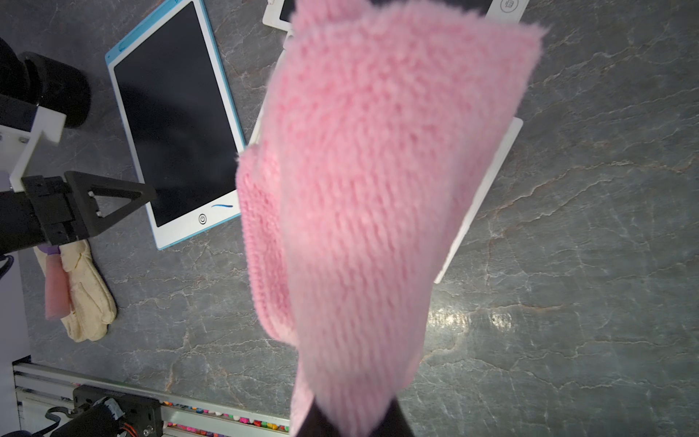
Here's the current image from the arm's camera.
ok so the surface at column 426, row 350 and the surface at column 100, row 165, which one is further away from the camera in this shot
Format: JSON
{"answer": "surface at column 100, row 165"}
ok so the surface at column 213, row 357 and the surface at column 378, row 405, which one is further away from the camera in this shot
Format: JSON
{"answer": "surface at column 213, row 357"}
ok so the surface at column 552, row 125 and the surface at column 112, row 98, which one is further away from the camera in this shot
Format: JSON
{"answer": "surface at column 112, row 98"}
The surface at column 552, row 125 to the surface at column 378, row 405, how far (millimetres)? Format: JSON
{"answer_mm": 251}
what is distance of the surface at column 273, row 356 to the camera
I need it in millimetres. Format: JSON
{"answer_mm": 306}
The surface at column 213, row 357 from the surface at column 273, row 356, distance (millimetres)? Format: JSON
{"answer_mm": 98}
